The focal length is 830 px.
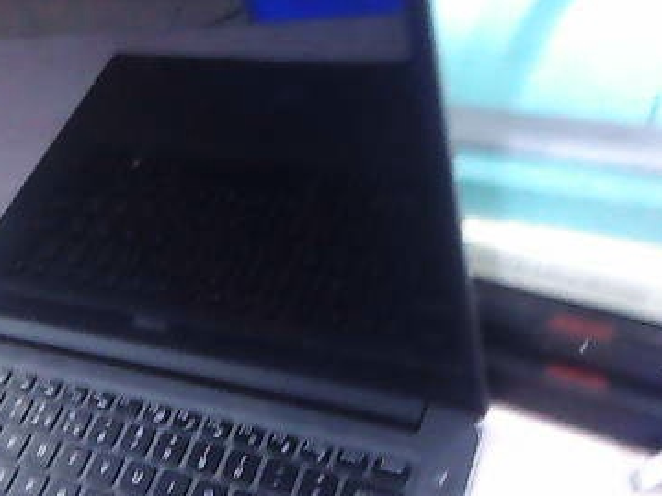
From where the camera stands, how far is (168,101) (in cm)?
25.8

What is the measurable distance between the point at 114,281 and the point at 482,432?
0.578 feet

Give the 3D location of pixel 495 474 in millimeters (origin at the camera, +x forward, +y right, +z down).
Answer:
(357, 70, 97)

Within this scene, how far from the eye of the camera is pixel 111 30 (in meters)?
0.240

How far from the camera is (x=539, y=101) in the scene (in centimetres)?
34.8

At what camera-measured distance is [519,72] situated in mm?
361

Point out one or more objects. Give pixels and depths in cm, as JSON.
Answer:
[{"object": "screen", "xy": [210, 191], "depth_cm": 29.2}, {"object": "keyboard", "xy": [136, 487], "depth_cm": 37.2}]

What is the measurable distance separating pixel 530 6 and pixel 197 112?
0.618 feet

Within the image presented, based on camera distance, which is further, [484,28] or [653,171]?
[484,28]

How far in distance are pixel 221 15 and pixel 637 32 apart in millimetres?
205

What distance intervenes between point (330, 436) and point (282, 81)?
187mm

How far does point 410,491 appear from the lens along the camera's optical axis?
0.347m

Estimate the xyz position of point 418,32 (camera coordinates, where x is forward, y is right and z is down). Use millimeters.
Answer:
(208, 20, -51)

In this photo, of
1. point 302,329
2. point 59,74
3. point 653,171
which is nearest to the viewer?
point 59,74

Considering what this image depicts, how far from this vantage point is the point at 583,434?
360 mm

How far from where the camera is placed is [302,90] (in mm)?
236

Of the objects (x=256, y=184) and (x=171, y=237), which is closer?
(x=256, y=184)

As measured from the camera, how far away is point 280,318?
350mm
